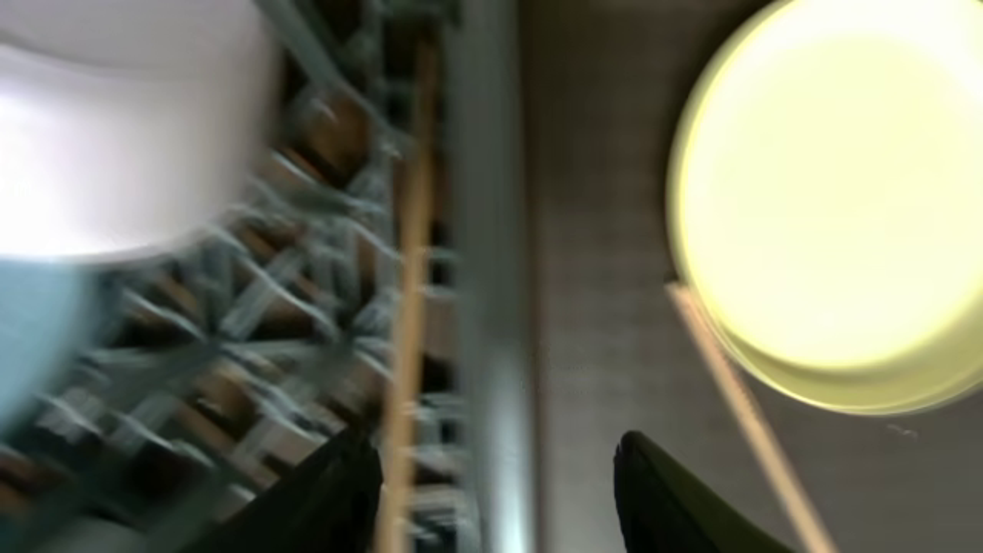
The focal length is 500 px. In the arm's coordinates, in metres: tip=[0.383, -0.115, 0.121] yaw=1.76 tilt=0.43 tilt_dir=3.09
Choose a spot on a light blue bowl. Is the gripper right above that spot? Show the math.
Light blue bowl: pixel (31, 338)
Going straight down, the gripper lands at: (462, 345)
Gap right in the picture ≈ -0.122 m
Gap up in the picture ≈ 0.014 m
Picture right, in the arm's axes = (cos(yaw), sin(yaw)) = (cos(1.76), sin(1.76)) = (-0.188, 0.982)
Picture up, in the arm's axes = (-sin(yaw), cos(yaw)) = (-0.982, -0.188)
Move = gap right * picture right + gap up * picture up = -0.122 * (-0.188, 0.982) + 0.014 * (-0.982, -0.188) = (0.009, -0.122) m
Target = tip + move = (0.383, -0.115) + (0.009, -0.122) = (0.392, -0.237) m
Distance to move = sqrt(0.009^2 + (-0.122)^2) = 0.122 m
Lined up (within 0.02 m)? 0.122 >= 0.02, so no
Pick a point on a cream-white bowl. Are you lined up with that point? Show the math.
Cream-white bowl: pixel (123, 123)
Going straight down, the gripper lands at: (462, 345)
Gap right in the picture ≈ -0.082 m
Gap up in the picture ≈ 0.068 m
Picture right, in the arm's axes = (cos(yaw), sin(yaw)) = (cos(1.76), sin(1.76)) = (-0.188, 0.982)
Picture up, in the arm's axes = (-sin(yaw), cos(yaw)) = (-0.982, -0.188)
Move = gap right * picture right + gap up * picture up = -0.082 * (-0.188, 0.982) + 0.068 * (-0.982, -0.188) = (-0.051, -0.093) m
Target = tip + move = (0.383, -0.115) + (-0.051, -0.093) = (0.332, -0.208) m
Distance to move = sqrt((-0.051)^2 + (-0.093)^2) = 0.106 m
Lined up (within 0.02 m)? 0.106 >= 0.02, so no
